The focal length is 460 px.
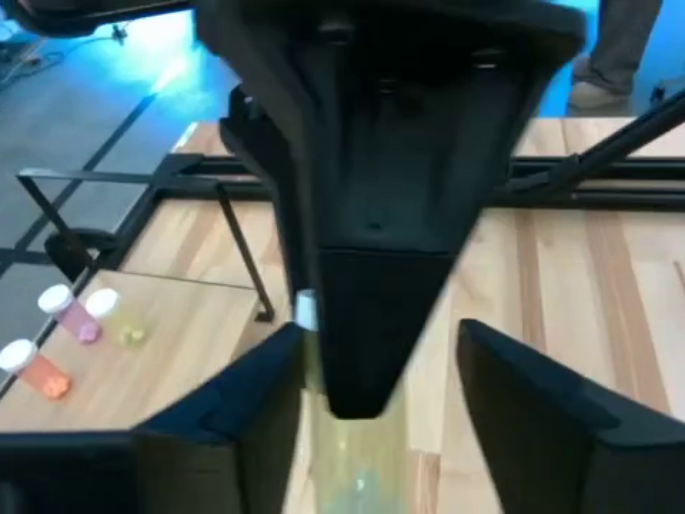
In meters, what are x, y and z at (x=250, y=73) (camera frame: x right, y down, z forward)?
(-0.017, -0.033, 0.084)

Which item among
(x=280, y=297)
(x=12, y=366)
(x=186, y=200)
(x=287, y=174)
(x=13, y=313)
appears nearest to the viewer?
(x=287, y=174)

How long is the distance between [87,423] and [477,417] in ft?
1.283

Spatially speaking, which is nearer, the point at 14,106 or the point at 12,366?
the point at 12,366

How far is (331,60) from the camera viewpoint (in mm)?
77

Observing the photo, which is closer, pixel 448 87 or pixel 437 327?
pixel 448 87

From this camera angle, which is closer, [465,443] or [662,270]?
[465,443]

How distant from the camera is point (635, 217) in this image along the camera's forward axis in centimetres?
51.0

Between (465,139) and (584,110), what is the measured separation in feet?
7.526

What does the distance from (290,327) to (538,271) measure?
435 millimetres

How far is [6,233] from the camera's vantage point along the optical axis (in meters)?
2.064

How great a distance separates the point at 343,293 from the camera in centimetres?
8.6

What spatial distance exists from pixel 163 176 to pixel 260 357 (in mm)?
634

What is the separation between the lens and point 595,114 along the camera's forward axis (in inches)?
78.62

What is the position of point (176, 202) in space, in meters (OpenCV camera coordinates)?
(-0.233, -0.077, 0.647)

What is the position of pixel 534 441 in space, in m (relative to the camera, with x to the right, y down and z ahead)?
(0.030, 0.029, 0.071)

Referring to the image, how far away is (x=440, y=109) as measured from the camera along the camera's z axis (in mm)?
85

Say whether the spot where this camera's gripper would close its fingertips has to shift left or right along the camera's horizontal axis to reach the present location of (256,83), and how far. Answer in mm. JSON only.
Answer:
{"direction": "left", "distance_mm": 25}

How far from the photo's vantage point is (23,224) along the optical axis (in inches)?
82.17

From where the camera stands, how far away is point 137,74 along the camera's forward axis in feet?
9.839

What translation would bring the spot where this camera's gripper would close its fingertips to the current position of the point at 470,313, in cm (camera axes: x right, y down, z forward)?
(11.7, 3.6, 34.7)

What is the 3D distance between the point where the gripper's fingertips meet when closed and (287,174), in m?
0.051

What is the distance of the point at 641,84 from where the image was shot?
203.8cm

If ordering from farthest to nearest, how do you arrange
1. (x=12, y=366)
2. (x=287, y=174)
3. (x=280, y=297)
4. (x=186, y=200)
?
(x=186, y=200) → (x=280, y=297) → (x=12, y=366) → (x=287, y=174)

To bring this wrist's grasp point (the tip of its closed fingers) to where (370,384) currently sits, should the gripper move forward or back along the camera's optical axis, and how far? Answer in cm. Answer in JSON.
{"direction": "back", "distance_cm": 1.8}

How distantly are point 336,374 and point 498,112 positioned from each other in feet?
0.189

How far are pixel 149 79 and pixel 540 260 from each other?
304.3cm
